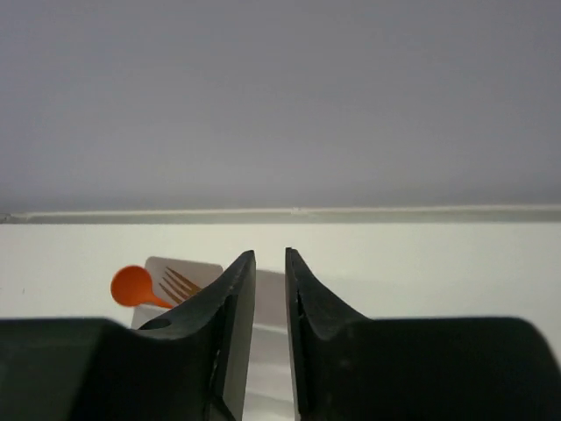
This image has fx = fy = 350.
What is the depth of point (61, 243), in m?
0.59
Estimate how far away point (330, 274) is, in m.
0.46
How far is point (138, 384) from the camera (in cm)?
3.7
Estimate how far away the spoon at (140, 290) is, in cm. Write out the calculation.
Physical span ≈ 3.8 cm
Edges: (140, 304), (142, 266)
Span in pixels = sqrt((142 - 140)^2 + (304 - 266)^2) = 38 px
Depth = focal length * physical span / span in pixels = 350 * 3.8 / 38 = 35.0 cm
